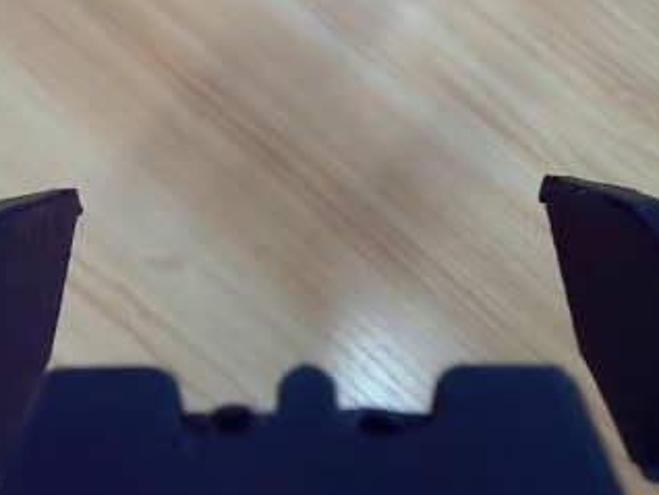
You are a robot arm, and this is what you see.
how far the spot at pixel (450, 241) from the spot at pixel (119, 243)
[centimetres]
Somewhere around 12.4 cm.
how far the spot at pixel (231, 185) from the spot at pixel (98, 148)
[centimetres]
Somewhere around 5.2 cm.
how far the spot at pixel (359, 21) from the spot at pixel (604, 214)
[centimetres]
Somewhere around 15.8 cm.
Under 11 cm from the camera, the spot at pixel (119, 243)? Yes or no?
No
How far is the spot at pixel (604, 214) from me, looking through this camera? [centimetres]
Its depth is about 10.3 cm.
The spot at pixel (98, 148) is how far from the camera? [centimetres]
That's 22.8 cm.
